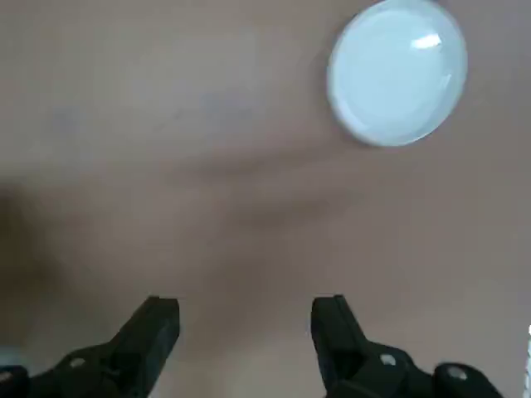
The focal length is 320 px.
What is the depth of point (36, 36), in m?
0.392
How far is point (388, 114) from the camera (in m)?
0.451
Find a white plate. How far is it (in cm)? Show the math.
Pixel: (397, 68)
Edge pixels: (328, 72), (465, 72)
Apparent size = 465 - 328 = 137 px
Real size ≈ 19.1 cm
Distance from the camera = focal length · real size / apparent size = 320 · 19.1 / 137 = 44.6 cm
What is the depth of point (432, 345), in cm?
57.0
